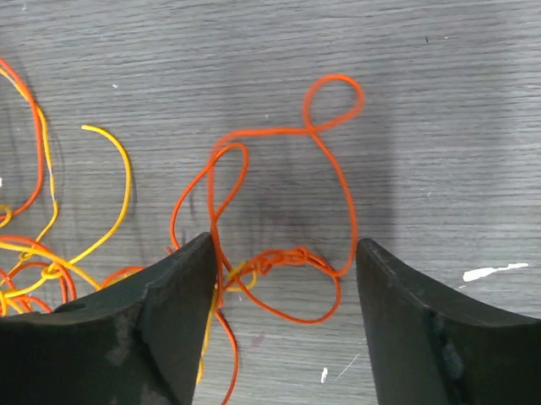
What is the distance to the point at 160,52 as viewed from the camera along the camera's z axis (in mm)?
158

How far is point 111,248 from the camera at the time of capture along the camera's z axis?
183 mm

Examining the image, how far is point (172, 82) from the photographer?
0.524 ft

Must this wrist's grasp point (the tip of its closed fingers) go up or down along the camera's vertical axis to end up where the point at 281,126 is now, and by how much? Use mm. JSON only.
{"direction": "up", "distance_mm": 49}

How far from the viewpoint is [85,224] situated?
0.603 feet

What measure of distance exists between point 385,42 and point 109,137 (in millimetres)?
126

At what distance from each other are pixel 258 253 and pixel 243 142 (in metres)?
0.050

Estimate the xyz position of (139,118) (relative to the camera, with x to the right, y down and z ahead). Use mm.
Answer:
(-58, -37, 166)

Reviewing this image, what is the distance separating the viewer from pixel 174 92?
160mm

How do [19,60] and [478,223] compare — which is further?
[19,60]

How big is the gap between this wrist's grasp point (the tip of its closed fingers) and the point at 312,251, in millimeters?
18

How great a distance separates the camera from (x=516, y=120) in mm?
132

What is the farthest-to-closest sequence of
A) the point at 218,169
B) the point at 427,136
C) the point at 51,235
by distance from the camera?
the point at 51,235 > the point at 218,169 > the point at 427,136

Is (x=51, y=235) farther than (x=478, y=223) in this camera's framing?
Yes

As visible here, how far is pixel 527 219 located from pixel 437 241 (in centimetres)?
3.6

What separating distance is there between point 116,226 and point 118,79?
67 millimetres

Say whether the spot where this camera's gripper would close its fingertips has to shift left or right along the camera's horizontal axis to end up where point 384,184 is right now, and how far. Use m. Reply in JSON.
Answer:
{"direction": "right", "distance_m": 0.041}

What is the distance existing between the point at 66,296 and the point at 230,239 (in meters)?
0.094

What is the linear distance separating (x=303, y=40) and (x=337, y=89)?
0.024m

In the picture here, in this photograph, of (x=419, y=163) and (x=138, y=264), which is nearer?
(x=419, y=163)

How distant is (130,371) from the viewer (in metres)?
0.074

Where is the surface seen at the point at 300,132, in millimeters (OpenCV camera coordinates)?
(13, -29, 152)

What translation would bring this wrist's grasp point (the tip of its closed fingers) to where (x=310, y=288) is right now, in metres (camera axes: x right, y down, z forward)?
(0.012, 0.021, 0.015)

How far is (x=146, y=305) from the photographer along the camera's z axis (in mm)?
82

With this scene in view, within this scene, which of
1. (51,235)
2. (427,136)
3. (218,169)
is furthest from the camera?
(51,235)

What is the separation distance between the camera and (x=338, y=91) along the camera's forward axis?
14.5 centimetres

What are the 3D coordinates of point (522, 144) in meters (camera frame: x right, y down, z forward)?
(0.097, -0.022, 0.134)
